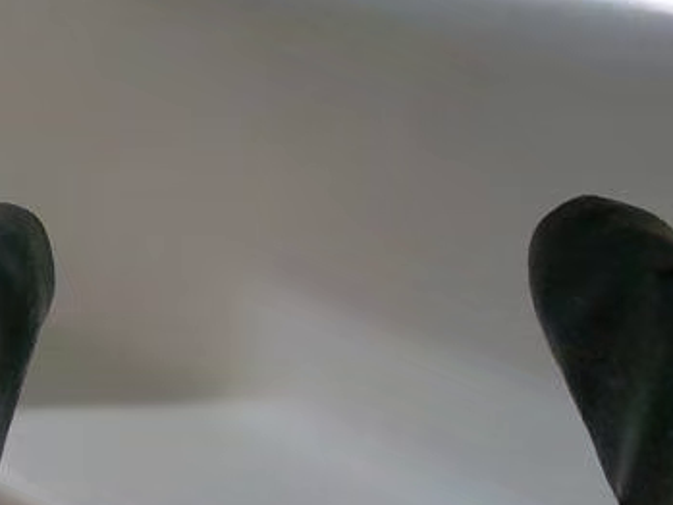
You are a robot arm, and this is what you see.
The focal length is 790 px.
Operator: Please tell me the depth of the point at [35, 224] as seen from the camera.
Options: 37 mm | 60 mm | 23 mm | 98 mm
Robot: 98 mm
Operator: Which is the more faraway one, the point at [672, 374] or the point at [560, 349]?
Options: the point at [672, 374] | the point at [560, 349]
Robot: the point at [560, 349]
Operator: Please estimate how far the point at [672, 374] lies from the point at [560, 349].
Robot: 25 mm
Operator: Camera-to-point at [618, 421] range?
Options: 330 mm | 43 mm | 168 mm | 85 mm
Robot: 85 mm
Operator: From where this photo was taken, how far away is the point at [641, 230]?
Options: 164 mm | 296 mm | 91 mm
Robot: 91 mm
